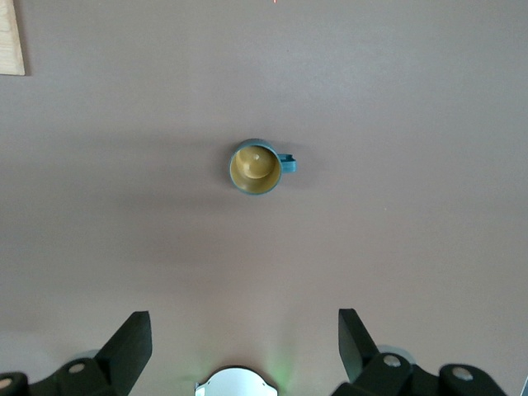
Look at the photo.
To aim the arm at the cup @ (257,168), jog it 0 millimeters to the right and 66 millimeters up.
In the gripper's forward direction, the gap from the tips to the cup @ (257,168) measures 419 millimeters.
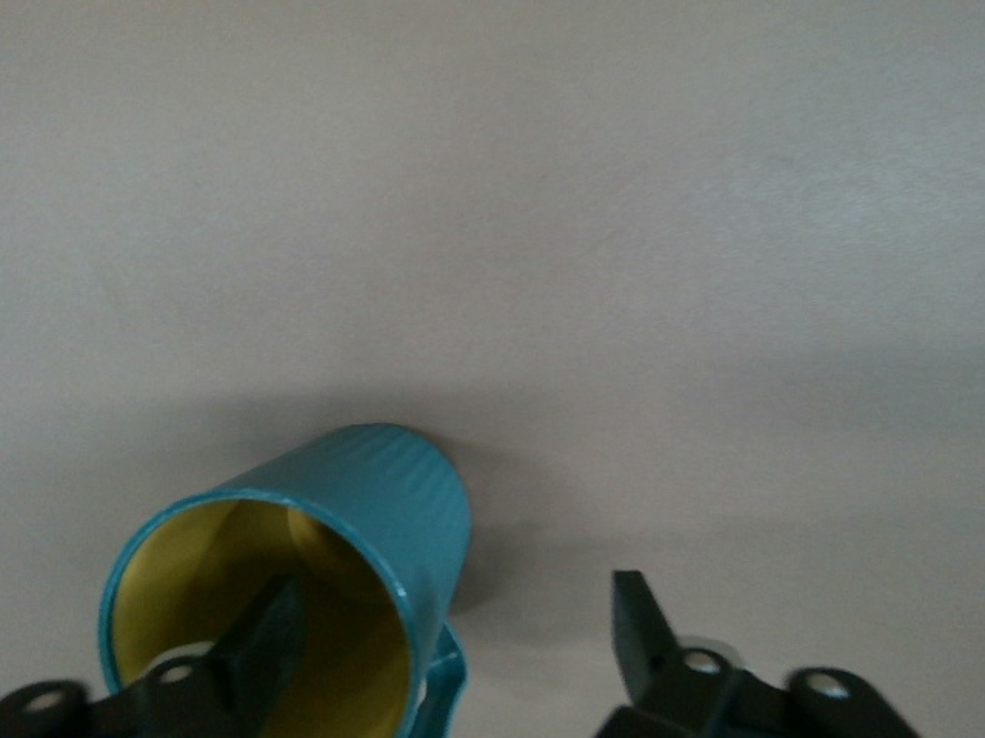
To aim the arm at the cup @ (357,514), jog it 23 millimeters to the left and 28 millimeters up.
